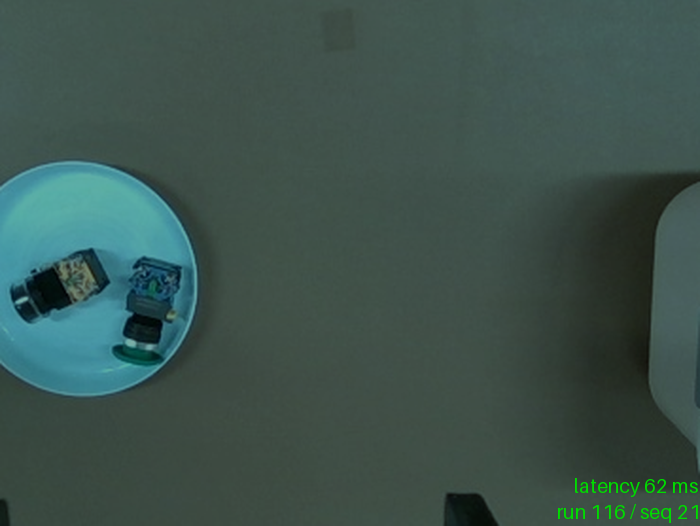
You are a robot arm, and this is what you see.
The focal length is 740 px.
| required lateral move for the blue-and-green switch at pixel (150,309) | Left. |
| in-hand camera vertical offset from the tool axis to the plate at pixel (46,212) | Up by 42 millimetres. |
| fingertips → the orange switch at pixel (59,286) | 419 millimetres. |
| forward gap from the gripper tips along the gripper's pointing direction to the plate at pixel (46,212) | 413 millimetres. |
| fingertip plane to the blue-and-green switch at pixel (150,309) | 389 millimetres. |
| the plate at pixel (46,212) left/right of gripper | Left. |
